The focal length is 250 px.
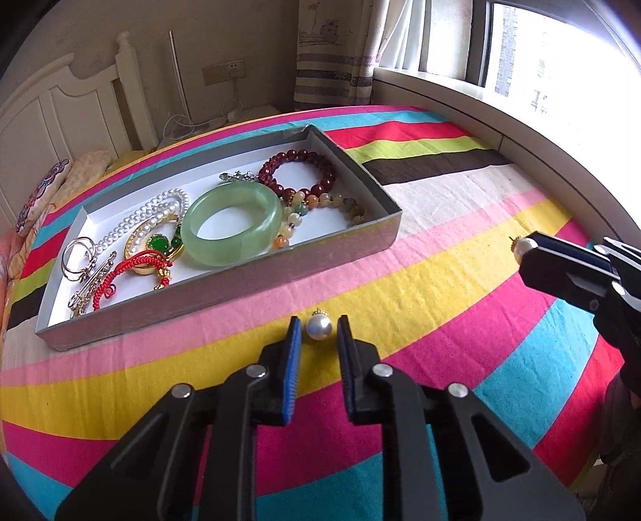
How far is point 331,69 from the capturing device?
60.8 centimetres

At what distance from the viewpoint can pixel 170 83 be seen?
0.655 metres

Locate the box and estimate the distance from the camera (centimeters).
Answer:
(224, 277), 12.4 centimeters

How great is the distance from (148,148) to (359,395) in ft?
3.790

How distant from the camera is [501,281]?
14.6 cm

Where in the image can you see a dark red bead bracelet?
(299, 174)

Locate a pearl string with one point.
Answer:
(148, 217)

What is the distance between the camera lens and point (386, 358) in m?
0.119

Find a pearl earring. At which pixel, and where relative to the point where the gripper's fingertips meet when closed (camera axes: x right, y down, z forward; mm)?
(319, 328), offset (0, -3, -10)

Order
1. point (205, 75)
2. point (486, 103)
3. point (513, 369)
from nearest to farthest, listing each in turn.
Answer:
point (513, 369) → point (486, 103) → point (205, 75)

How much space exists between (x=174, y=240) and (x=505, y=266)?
10.18 inches

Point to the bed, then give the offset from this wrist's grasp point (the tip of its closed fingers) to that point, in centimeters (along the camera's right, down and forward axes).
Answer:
(461, 305), offset (9.0, -0.9, 0.6)

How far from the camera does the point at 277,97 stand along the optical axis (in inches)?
35.71

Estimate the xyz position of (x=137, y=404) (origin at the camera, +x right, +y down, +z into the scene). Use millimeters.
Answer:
(-107, 82, 97)

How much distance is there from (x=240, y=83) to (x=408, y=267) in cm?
106.8

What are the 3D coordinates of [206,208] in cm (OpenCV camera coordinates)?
(-9.1, -4.5, 18.0)

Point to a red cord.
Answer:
(128, 277)

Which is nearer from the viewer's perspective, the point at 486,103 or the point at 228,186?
the point at 228,186

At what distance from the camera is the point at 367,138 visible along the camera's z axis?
28.7 cm

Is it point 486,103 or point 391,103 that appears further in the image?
point 391,103

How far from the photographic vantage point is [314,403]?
0.106m

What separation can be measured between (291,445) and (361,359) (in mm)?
57

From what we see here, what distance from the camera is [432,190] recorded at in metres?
0.213
